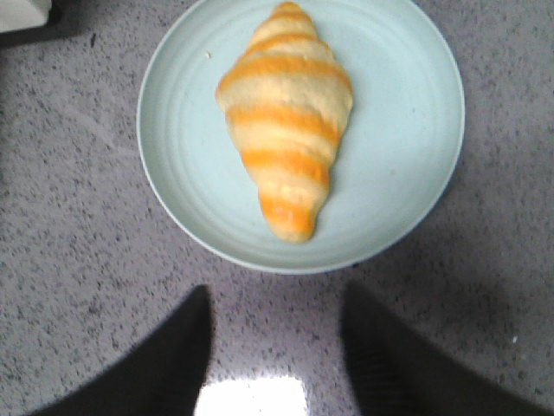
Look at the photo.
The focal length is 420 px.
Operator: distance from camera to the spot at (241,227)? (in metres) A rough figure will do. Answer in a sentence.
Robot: Measured from the camera, the spot at (241,227) is 0.27 m away.
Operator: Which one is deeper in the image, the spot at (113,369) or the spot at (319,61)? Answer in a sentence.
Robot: In terms of distance to the camera, between the spot at (319,61) and the spot at (113,369) the larger belongs to the spot at (319,61).
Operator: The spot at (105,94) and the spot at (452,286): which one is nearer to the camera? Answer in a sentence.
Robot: Between the spot at (452,286) and the spot at (105,94), the nearer to the camera turns out to be the spot at (452,286).
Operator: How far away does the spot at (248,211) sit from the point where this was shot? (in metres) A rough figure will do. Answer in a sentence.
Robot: The camera sees the spot at (248,211) at a depth of 0.27 m.
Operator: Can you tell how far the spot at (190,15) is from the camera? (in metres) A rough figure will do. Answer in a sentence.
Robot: The picture puts the spot at (190,15) at a depth of 0.29 m.
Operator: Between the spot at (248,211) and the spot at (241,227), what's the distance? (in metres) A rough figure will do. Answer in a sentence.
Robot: The distance separating the spot at (248,211) and the spot at (241,227) is roughly 0.01 m.
